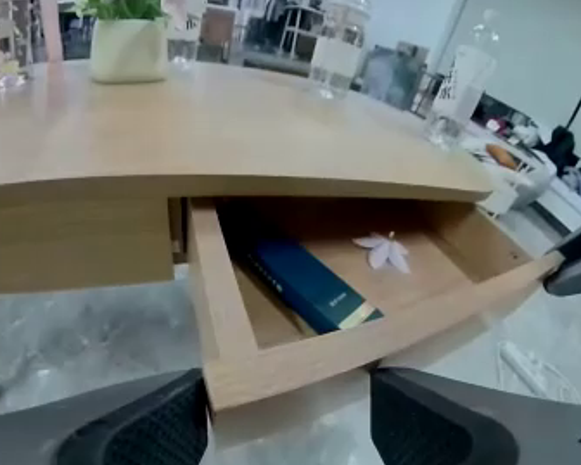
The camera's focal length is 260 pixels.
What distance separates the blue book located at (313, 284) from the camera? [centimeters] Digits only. 14.2
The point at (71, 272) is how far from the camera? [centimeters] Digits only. 17.1
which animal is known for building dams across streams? the beaver
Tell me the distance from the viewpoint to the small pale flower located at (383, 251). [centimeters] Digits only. 27.2
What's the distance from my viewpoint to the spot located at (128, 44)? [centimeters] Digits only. 23.9
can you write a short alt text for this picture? an open wooden drawer under a table holds a dark blue book and a pale flower, with a plant and bottles on the tabletop.
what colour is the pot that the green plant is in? the pot is a pale cream colour.
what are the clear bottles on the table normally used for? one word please drinking
